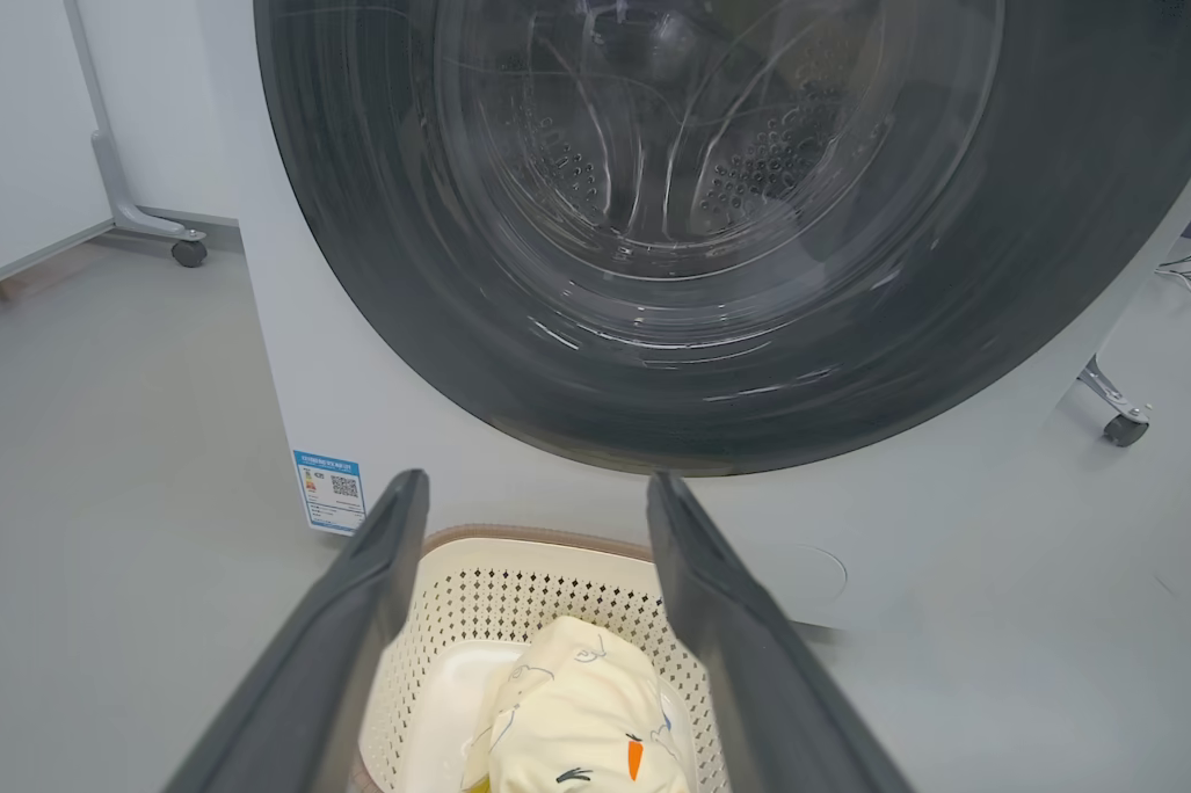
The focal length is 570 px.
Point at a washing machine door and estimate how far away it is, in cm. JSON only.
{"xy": [350, 232], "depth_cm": 34.6}
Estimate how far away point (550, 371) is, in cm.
38.0
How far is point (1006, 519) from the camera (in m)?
0.710
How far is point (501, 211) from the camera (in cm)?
37.3
